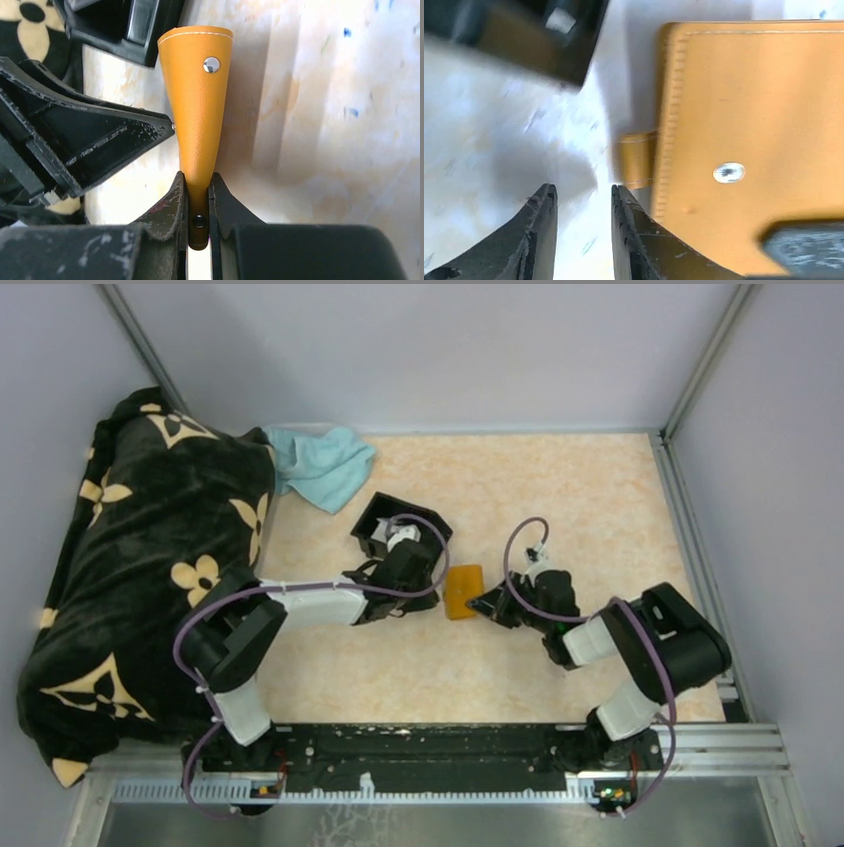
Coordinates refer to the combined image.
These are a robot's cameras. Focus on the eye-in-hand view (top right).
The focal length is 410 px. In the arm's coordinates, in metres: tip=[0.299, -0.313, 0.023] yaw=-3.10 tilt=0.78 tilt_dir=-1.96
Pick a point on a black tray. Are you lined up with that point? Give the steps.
Black tray: pixel (573, 37)
Going straight down, the gripper lands at: (573, 189)
Error right in the image ≈ -0.014 m
Error up in the image ≈ 0.053 m
Image right, in the arm's axes = (cos(yaw), sin(yaw)) = (cos(-3.10), sin(-3.10)) = (-0.999, -0.042)
Image up, in the arm's axes = (-sin(yaw), cos(yaw)) = (0.042, -0.999)
Move = error right · image right + error up · image up = -0.014 · (-0.999, -0.042) + 0.053 · (0.042, -0.999) = (0.016, -0.052) m
Goal = tip + move = (0.299, -0.313) + (0.016, -0.052) = (0.315, -0.365) m
Distance to move = √(0.016² + (-0.052)²) = 0.054 m
Lined up (within 0.02 m)? 0.054 ≥ 0.02, so no
